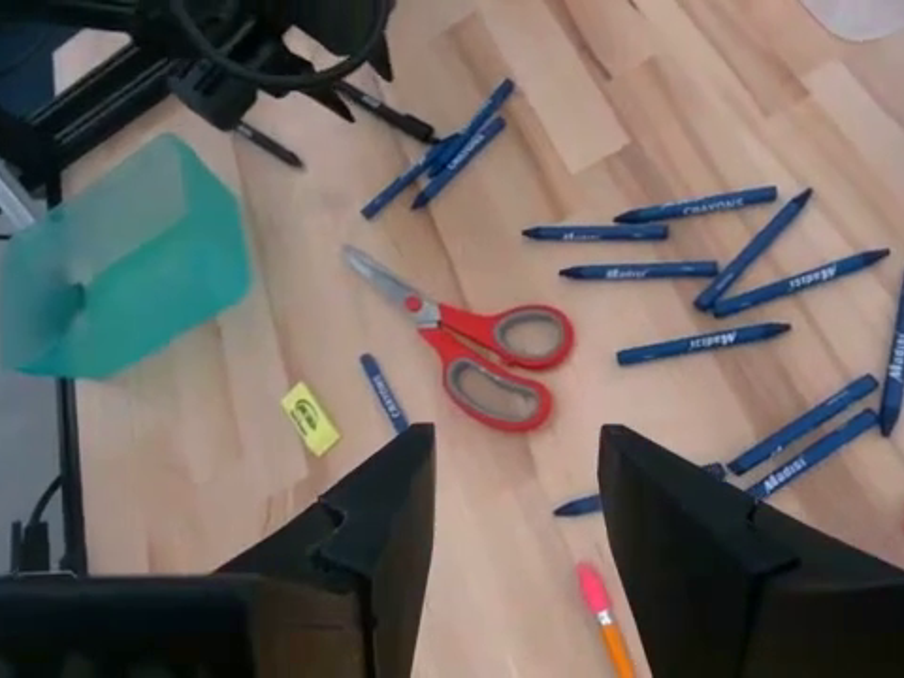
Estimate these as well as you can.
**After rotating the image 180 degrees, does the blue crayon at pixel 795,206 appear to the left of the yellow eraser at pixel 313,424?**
yes

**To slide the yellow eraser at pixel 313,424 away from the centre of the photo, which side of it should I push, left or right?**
right

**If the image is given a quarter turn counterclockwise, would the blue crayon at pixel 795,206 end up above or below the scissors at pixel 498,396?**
above

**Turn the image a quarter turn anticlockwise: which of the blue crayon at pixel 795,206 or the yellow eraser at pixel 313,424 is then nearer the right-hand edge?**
the yellow eraser

